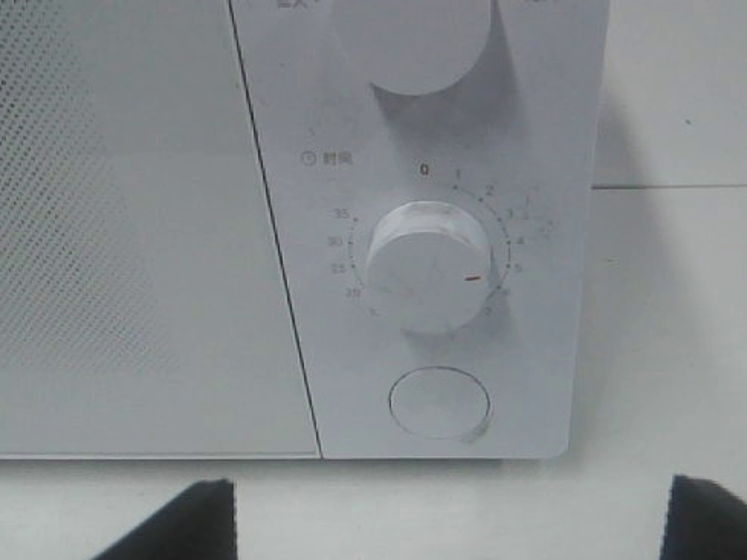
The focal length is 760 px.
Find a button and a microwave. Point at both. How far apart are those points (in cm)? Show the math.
Button: pixel (440, 403), depth ≈ 26.9 cm
Microwave: pixel (268, 228), depth ≈ 22.9 cm
Difference across the image ≈ 7.6 cm
Depth difference = 26.9 - 22.9 = 4.0 cm
Distance = √(difference across the image² + depth difference²) = √(7.6² + 4.0²) = 8.6 cm
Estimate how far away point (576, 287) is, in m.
0.238
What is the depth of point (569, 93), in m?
0.200
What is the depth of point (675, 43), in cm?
69.2
